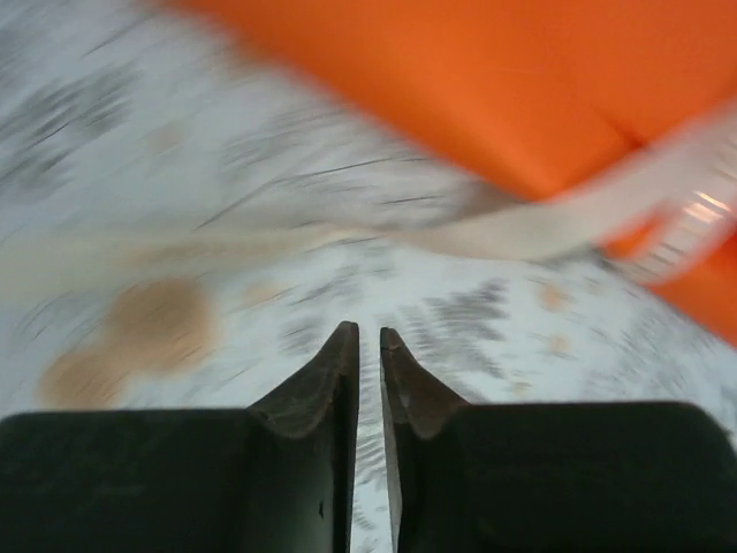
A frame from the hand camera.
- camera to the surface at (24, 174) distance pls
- 7.1 in
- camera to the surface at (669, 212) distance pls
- 7.9 in
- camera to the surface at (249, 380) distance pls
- 8.3 in
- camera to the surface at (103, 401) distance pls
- 7.7 in
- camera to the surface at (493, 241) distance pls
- 8.5 in
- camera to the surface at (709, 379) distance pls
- 10.8 in
